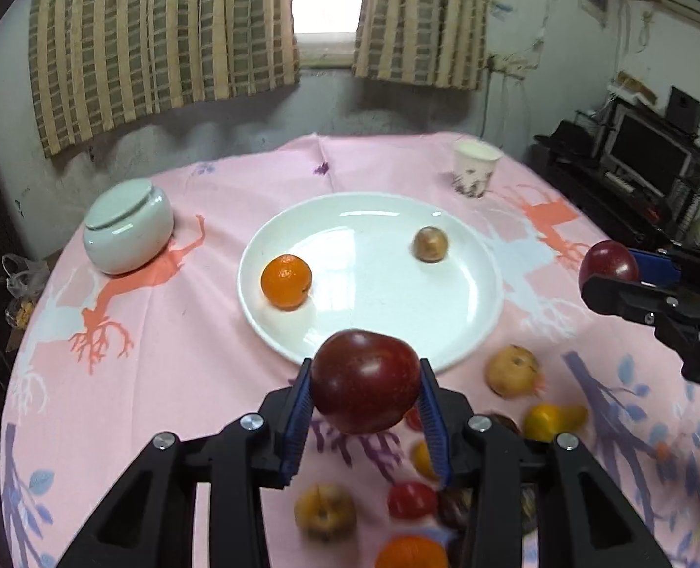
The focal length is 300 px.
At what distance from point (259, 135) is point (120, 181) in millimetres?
535

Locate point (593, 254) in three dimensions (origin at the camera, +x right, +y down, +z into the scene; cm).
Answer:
(12.4, -1.6, 11.7)

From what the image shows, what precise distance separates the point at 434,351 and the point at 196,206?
370 millimetres

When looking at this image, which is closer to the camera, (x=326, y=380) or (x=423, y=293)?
(x=326, y=380)

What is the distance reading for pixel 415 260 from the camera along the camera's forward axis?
32.4 centimetres

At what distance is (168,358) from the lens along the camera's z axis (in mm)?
233

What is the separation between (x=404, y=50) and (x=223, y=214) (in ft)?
2.43

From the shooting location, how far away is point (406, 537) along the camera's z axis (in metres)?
0.13

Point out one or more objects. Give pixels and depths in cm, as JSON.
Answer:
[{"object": "dark red apple", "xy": [364, 378], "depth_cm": 9.1}, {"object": "pale green lidded jar", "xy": [128, 231], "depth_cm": 28.3}, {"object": "paper cup", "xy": [476, 174], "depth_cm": 38.8}, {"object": "small brown fruit", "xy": [429, 243], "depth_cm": 30.8}, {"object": "white plate", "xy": [379, 316], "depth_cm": 27.3}]

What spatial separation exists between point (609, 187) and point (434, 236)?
109.5 cm

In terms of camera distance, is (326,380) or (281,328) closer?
(326,380)

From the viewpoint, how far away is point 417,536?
0.427ft

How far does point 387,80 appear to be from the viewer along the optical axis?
2.805 ft

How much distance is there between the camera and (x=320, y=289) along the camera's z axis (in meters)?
0.29

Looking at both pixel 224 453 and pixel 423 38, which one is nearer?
pixel 224 453

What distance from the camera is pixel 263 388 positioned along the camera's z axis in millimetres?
221

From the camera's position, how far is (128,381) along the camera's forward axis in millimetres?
211

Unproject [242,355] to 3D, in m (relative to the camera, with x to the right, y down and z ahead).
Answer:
(-0.091, 0.060, 0.239)
